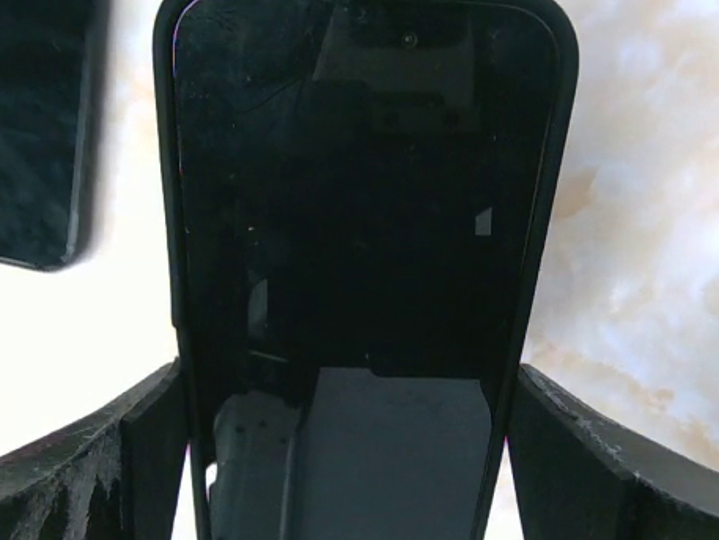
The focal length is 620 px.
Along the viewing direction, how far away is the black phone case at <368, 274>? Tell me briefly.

Maybe 12.5cm.

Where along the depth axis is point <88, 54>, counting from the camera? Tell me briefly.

Estimated at 18.9cm.

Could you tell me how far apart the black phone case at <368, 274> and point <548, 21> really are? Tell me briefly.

roughly 5.6cm

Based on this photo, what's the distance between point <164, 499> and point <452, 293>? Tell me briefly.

Roughly 7.1cm.

